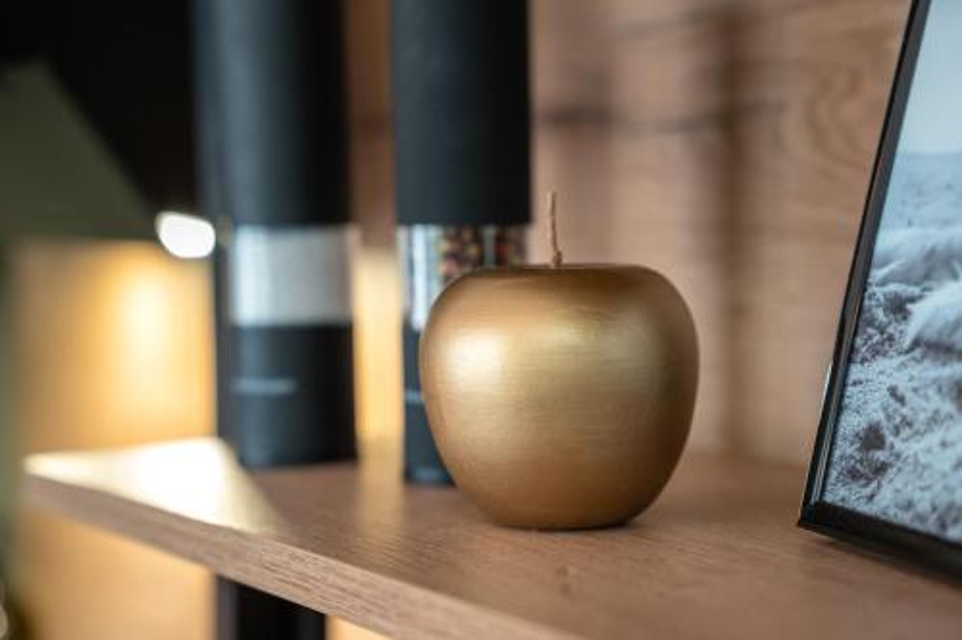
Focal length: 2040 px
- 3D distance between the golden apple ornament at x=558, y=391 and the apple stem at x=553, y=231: 0.05m.
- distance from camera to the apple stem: 0.62m.
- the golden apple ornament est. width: 0.08m.
